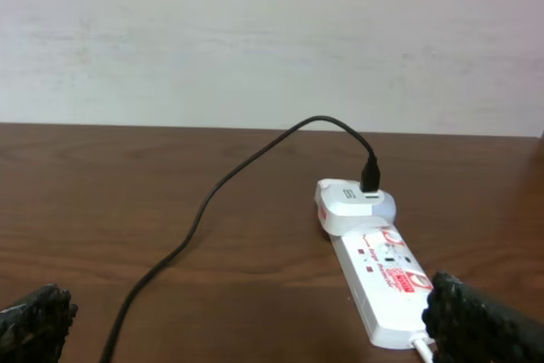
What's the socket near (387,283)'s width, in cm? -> 6.7
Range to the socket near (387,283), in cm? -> 29.8
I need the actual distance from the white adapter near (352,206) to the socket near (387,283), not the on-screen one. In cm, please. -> 7.5
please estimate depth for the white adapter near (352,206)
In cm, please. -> 33.9
